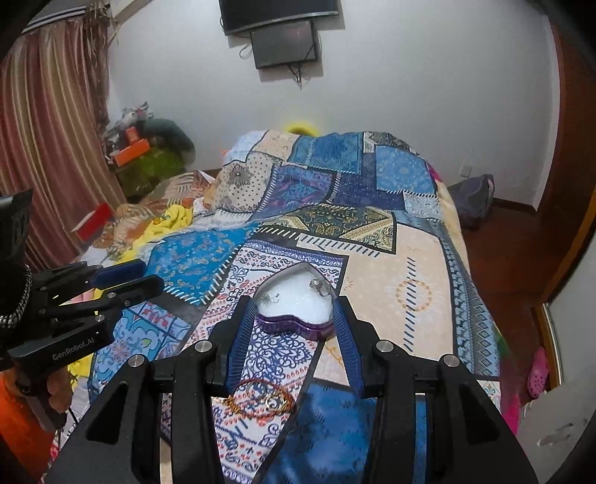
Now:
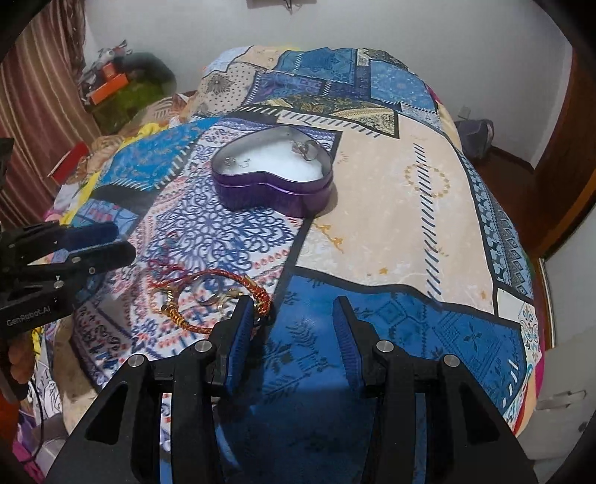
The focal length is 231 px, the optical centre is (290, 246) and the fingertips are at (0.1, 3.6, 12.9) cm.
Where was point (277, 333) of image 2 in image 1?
[301, 417]
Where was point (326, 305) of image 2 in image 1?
[332, 401]
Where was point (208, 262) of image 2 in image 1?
[254, 371]
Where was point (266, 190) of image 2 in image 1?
[292, 324]
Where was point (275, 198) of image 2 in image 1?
[299, 329]
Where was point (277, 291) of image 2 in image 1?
[301, 393]
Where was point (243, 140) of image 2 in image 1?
[273, 278]
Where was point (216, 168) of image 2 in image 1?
[256, 306]
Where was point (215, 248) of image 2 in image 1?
[258, 362]
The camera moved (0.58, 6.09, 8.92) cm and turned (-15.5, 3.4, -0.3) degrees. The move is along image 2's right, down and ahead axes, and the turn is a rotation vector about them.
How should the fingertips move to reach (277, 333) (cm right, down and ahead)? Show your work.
Match in image 1: (301, 417)
Lens distortion: too large to triangulate
Estimated depth ≈ 11.7 cm
Right of the camera ≈ -0.7 cm
Down from the camera ≈ 4.6 cm
Offset = (right, down, depth) - fingertips = (-0.7, 4.6, 11.7) - (0.1, 3.6, 12.9) = (-0.8, 1.0, -1.2) cm
Between the fingers? yes
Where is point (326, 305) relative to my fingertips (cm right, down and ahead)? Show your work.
Match in image 1: (332, 401)
Lens distortion: too large to triangulate
Estimated depth ≈ 12.8 cm
Right of the camera ≈ 2.1 cm
Down from the camera ≈ 3.4 cm
Offset = (right, down, depth) - fingertips = (2.1, 3.4, 12.8) - (0.1, 3.6, 12.9) = (2.0, -0.2, -0.1) cm
Between the fingers? yes
